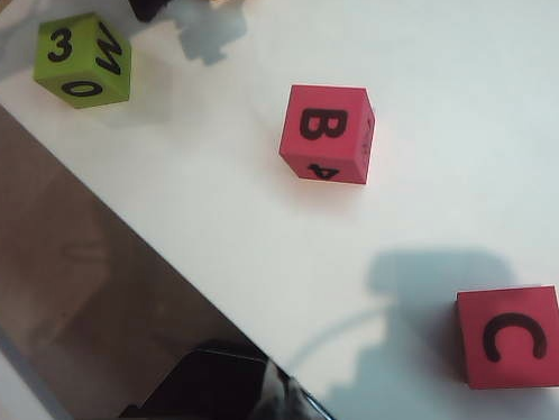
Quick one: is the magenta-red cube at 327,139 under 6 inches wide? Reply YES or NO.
YES
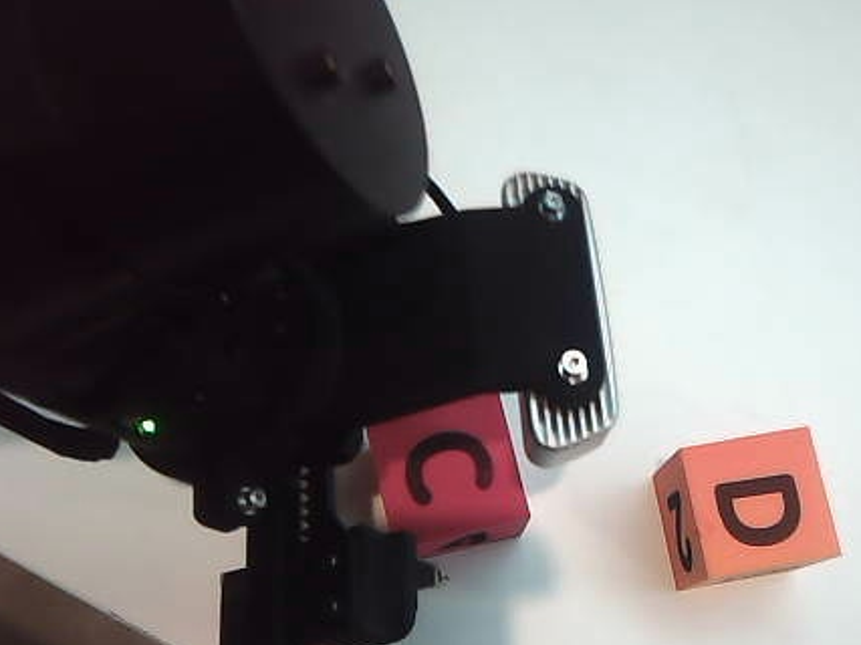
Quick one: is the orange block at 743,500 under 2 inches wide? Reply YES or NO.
NO
